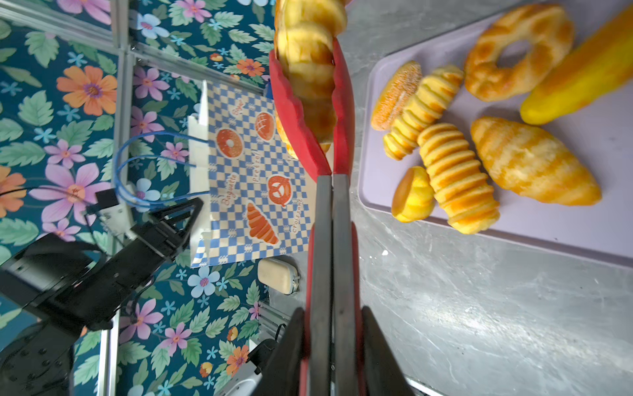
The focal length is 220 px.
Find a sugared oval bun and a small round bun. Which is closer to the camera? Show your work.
Sugared oval bun: pixel (395, 96), depth ≈ 34.3 cm
Small round bun: pixel (412, 195), depth ≈ 31.0 cm
Depths: 31.0 < 34.3
Closer: small round bun
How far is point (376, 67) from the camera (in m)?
0.433
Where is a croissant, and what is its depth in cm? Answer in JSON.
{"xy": [534, 161], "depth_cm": 23.3}
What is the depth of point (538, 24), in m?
0.246
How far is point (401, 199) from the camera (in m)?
0.340
